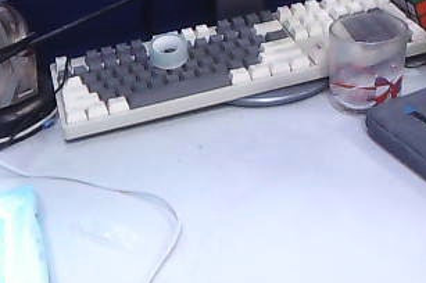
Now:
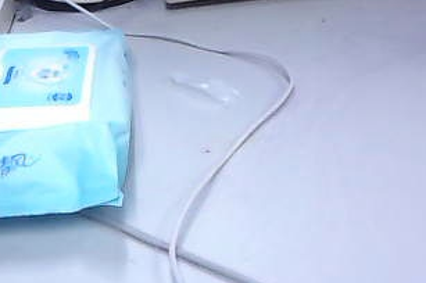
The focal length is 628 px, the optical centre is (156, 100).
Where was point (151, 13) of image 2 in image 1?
[53, 147]
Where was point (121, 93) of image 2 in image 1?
[39, 269]
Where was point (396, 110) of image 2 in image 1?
[262, 242]
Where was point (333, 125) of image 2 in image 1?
[215, 263]
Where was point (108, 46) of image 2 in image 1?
[22, 213]
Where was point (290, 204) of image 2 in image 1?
out of view
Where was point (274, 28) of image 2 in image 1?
[160, 159]
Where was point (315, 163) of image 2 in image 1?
out of view
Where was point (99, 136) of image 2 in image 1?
out of view
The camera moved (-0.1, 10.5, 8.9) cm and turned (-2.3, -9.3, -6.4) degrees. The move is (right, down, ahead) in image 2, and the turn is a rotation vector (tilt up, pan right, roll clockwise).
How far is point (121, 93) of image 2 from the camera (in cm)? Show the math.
In image 1: (39, 269)
Lens distortion: small
Corrected for the turn = (39, 269) rotated by (2.3, 9.3, 6.4) degrees = (127, 231)
Shift in y = 231 - 93 = 138 px
Pixels from centre = 231 - 100 = 131 px
Depth = (focal length * move down - pixels from centre * move ahead) / shift = (628 * 10.5 - 131 * 8.9) / 138 = (6594 - 1165.9) / 138 = 5428.1 / 138 = 39.3 cm
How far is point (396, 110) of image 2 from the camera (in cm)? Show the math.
In image 1: (262, 242)
Lens distortion: small
Corrected for the turn = (262, 242) rotated by (2.3, 9.3, 6.4) degrees = (353, 238)
Shift in y = 238 - 110 = 128 px
Pixels from centre = 238 - 100 = 138 px
Depth = (focal length * move down - pixels from centre * move ahead) / shift = (628 * 10.5 - 138 * 8.9) / 128 = (6594 - 1228.2) / 128 = 5365.8 / 128 = 41.9 cm
